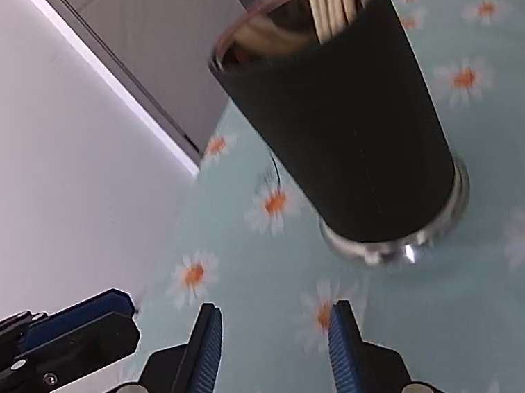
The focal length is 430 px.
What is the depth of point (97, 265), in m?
1.526
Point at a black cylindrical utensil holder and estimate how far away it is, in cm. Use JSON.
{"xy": [344, 109], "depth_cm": 20.3}
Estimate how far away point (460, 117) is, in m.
0.328
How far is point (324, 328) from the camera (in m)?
0.279
